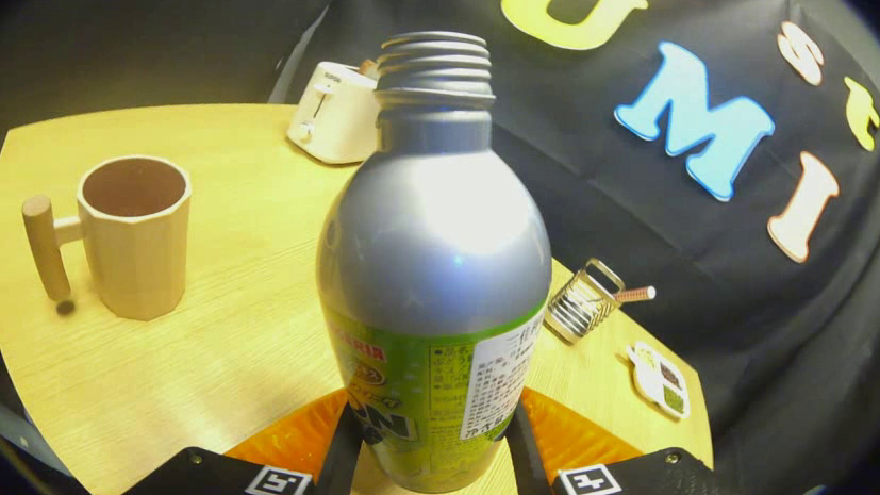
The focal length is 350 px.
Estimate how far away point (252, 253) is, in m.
0.311
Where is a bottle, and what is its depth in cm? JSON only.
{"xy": [432, 248], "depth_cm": 6.8}
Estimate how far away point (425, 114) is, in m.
0.070
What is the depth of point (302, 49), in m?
0.897
